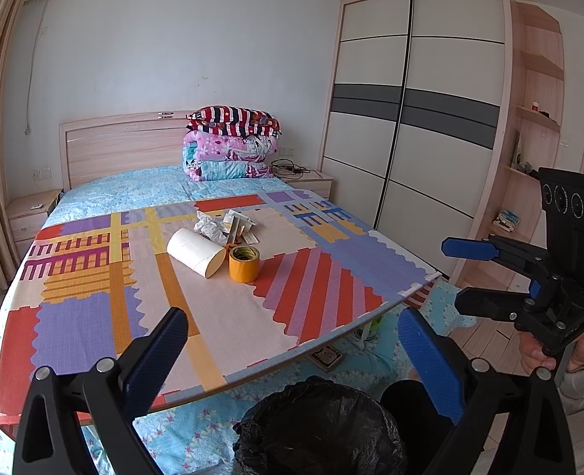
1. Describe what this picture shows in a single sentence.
A black gripper is in a bedroom beside a colourfully patterned table holding a white roll, an orange roll and crumpled white pieces, with a bed and a tall wardrobe behind.
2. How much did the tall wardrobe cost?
Can't tell from the photo
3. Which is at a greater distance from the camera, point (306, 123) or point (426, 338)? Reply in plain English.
It's point (306, 123).
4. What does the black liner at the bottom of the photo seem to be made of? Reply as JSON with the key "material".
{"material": "plastic"}
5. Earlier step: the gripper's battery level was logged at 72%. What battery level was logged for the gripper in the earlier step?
72%
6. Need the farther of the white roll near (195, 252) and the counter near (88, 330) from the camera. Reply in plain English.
The farther one is the white roll.
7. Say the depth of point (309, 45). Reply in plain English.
Looks like 1952 millimeters.
